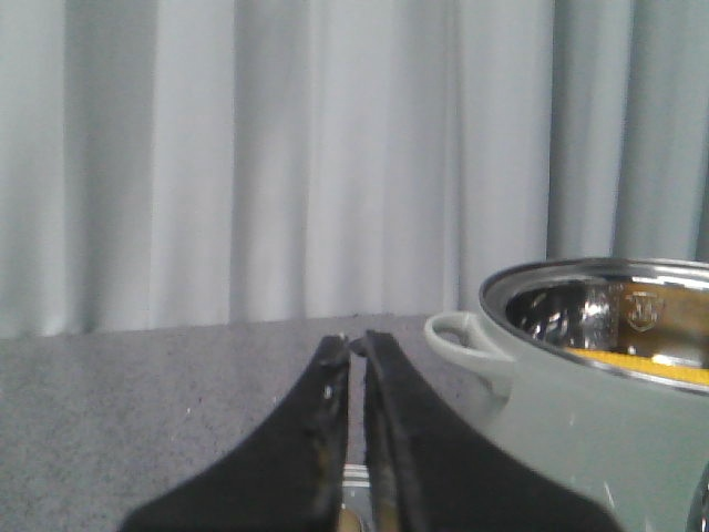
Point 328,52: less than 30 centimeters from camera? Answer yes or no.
no
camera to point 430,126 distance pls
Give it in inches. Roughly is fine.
Depth: 27 inches.
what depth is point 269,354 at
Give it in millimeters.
It's roughly 607 millimeters from the lens.
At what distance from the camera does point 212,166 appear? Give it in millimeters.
Depth: 647 millimeters.
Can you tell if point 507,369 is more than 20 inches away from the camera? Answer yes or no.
no
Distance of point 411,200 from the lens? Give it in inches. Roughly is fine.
Depth: 27 inches.
